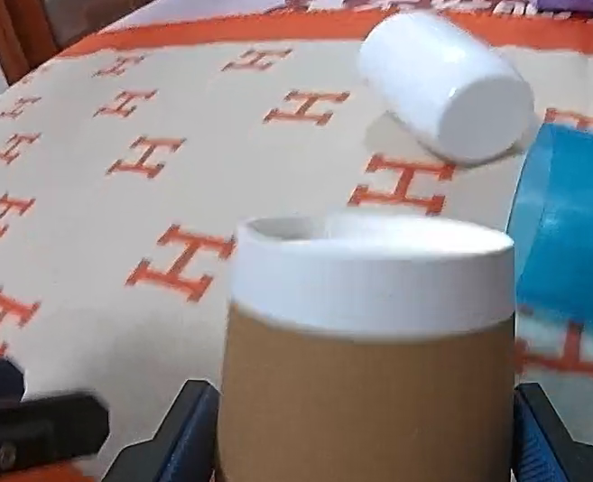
[request] What's the camera depth reading for the brown paper cup at [365, 434]? A rough figure will do. Spell it out.
[reply] eighty-four millimetres
[request] Say the depth of the spot at [41, 334]. A rough figure will do. Spell it out.
[reply] two hundred forty-five millimetres
[request] The spot at [282, 253] — depth? A rough figure will do. Spell it out.
[reply] ninety-three millimetres
[request] Can you tell me whether the spot at [306, 361] or the spot at [99, 291] is closer to the camera?
[reply] the spot at [306, 361]
[request] Tell me the distance from the viewpoint to the spot at [408, 45]. A rough figure will do. Spell it out.
[reply] two hundred eighty-one millimetres
[request] What distance is there between the brown paper cup at [365, 434] and the spot at [41, 334]? A rough figure will do. Spell it out.
[reply] two hundred ten millimetres
[request] I want to know how far the spot at [78, 107] is from the camera. A rough figure will do. Spell it out.
[reply] four hundred seventy millimetres
[request] How far off is the spot at [264, 192] from whoever took this picture? A rough figure will do. Spell it out.
[reply] two hundred ninety-three millimetres
